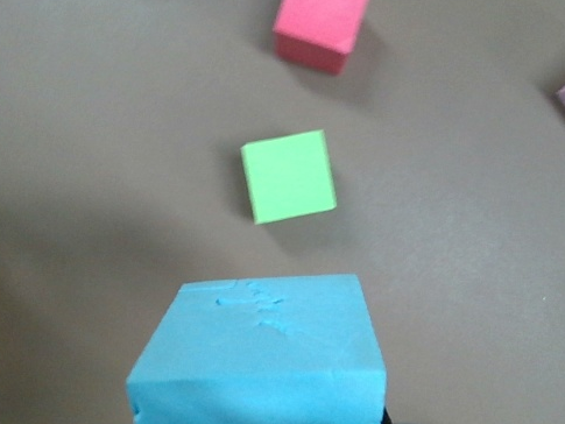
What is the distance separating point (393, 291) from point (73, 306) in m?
0.283

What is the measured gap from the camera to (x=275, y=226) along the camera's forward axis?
0.401 m

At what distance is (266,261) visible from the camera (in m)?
0.400

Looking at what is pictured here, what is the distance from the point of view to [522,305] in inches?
15.72

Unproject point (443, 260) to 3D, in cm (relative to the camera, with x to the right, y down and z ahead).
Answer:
(14.6, 4.4, 40.0)

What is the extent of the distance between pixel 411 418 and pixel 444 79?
0.309m

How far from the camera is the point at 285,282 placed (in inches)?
6.12

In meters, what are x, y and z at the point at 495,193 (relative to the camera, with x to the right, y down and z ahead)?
(0.194, -0.016, 0.401)

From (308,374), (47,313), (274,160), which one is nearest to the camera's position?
(308,374)

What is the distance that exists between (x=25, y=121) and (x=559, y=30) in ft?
1.587

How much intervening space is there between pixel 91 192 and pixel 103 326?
118 millimetres

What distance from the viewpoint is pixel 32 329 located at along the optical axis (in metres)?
0.398

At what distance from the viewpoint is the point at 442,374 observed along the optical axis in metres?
0.398

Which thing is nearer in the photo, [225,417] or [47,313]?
[225,417]

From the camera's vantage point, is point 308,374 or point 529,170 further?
point 529,170

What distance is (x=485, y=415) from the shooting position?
0.398m

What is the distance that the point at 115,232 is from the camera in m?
0.400

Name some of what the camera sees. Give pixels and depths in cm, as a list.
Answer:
- light blue block [259, 387]: 10.3 cm
